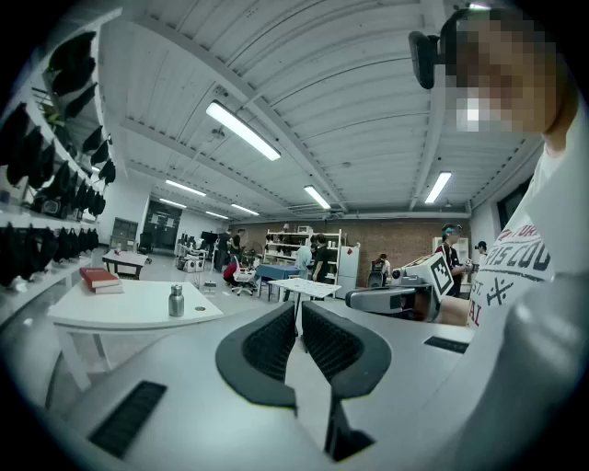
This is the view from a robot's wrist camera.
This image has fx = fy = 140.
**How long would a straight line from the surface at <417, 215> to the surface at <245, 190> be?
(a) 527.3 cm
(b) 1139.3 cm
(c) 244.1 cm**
(a) 527.3 cm

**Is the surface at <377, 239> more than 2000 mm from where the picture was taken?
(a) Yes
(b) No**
(a) Yes

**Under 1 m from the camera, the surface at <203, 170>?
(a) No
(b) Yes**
(a) No

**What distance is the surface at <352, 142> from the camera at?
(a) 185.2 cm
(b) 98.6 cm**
(a) 185.2 cm

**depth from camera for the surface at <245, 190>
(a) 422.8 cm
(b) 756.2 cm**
(a) 422.8 cm

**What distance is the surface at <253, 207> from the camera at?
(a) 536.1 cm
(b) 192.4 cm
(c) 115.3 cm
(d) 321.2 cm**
(a) 536.1 cm

